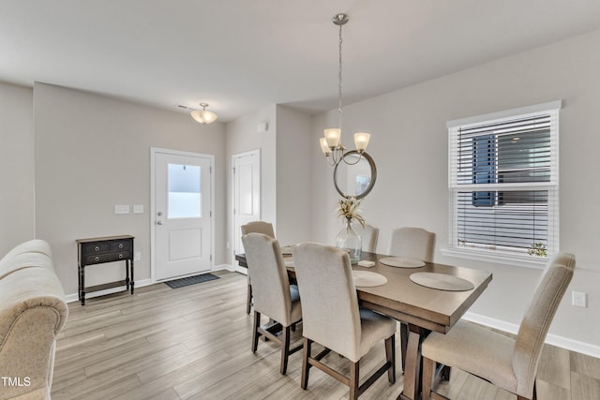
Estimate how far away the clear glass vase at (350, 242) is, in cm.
239.3
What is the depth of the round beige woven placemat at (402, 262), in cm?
235.4
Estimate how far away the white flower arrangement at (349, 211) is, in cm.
234.0
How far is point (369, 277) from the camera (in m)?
1.89
